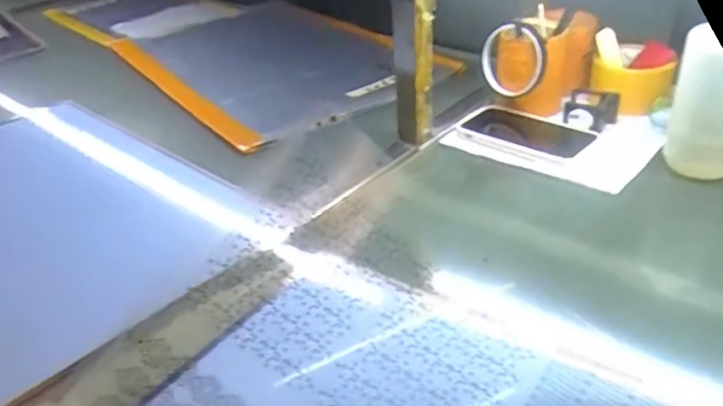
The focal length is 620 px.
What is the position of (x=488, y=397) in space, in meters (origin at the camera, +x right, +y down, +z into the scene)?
(0.082, 0.127, 0.403)

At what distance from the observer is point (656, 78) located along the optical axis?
0.768 meters

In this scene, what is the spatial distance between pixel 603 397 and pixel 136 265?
2.871 feet

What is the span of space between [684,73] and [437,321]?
0.390 meters

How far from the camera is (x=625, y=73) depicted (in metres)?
0.777

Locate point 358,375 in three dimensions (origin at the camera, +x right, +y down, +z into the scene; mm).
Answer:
(-2, 112, 404)

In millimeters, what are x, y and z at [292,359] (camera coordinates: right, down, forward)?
(-45, 101, 400)

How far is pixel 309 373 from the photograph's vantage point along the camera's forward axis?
0.400 m

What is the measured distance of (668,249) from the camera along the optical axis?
26.75 inches

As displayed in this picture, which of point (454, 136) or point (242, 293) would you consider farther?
point (454, 136)

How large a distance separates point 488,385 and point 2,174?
0.812m

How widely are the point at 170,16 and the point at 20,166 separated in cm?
55.0

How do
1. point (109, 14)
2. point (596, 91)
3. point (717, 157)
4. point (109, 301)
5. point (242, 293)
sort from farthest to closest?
point (109, 14) > point (109, 301) > point (596, 91) > point (717, 157) > point (242, 293)

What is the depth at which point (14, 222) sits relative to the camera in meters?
0.994

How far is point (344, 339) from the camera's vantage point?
408 millimetres

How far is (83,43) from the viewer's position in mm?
1120

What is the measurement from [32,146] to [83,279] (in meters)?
0.297

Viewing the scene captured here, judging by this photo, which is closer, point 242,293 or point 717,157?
point 242,293

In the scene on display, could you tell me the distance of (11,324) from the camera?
111.4 cm

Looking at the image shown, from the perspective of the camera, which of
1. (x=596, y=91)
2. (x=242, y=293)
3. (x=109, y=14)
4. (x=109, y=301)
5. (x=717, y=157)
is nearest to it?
(x=242, y=293)

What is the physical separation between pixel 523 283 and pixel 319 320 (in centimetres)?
33.1

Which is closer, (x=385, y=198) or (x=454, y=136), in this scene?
(x=385, y=198)

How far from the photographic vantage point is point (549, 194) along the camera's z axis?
2.173 ft
